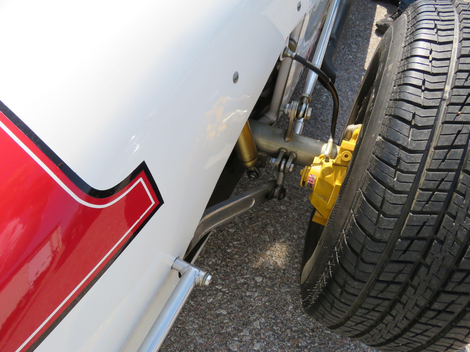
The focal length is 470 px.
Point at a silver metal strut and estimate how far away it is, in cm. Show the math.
Pixel: (233, 209)
Endpoints: (191, 241), (275, 182)
Size in the image = √((275 - 191)² + (241 - 182)²) = 103 px
True size ≈ 22.1 cm
Depth = focal length · true size / size in the image = 470 · 22.1 / 103 = 100.8 cm
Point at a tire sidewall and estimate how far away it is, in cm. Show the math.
Pixel: (359, 157)
Endpoints: (307, 311), (403, 13)
Size in the image = √((403 - 307)² + (311 - 13)²) = 313 px
True size ≈ 55.4 cm
Depth = focal length · true size / size in the image = 470 · 55.4 / 313 = 83.2 cm
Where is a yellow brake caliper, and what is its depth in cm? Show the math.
Pixel: (327, 178)
Endpoints: (311, 219), (357, 125)
Size in the image = √((357 - 311)² + (219 - 125)²) = 105 px
True size ≈ 20.9 cm
Depth = focal length · true size / size in the image = 470 · 20.9 / 105 = 93.6 cm
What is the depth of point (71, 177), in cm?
56.0
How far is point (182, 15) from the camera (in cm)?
65.8
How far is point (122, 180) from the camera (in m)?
0.590
